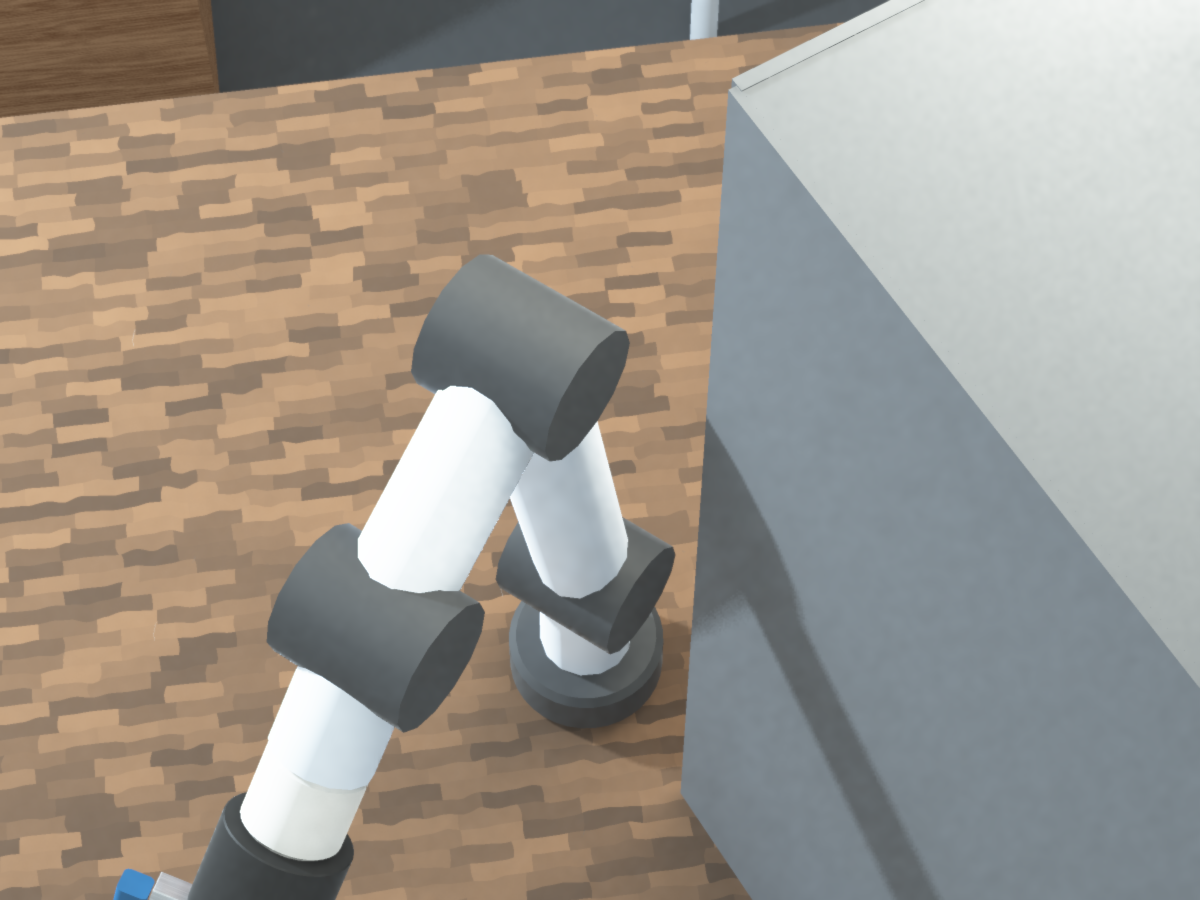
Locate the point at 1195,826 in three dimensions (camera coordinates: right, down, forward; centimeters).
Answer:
(19.8, 12.5, 93.3)

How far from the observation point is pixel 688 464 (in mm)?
1648

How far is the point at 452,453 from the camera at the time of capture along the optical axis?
1.203m

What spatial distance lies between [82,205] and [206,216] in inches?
3.06

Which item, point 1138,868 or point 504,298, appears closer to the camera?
point 1138,868

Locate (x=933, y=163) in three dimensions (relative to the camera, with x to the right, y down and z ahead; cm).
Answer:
(11.6, -10.0, 97.9)

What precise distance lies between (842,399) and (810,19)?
198.9cm

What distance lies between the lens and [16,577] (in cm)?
161.0

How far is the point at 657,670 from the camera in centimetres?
155.6

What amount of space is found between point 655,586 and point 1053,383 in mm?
572

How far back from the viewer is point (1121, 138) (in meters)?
0.984

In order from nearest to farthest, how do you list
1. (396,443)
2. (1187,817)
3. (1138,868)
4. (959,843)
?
(1187,817) → (1138,868) → (959,843) → (396,443)

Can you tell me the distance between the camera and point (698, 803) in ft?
4.987

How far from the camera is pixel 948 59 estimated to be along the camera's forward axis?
1001 millimetres

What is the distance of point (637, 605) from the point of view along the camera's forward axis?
1473mm

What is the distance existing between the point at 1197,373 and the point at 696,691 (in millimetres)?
523

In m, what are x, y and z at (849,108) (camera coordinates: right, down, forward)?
(0.088, -0.120, 0.990)

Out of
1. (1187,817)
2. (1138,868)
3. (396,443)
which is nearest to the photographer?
(1187,817)

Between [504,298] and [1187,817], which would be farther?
[504,298]

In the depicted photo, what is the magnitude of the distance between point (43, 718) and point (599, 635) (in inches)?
13.09

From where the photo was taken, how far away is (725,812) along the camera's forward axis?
4.847ft

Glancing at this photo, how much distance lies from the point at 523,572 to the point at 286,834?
0.859ft
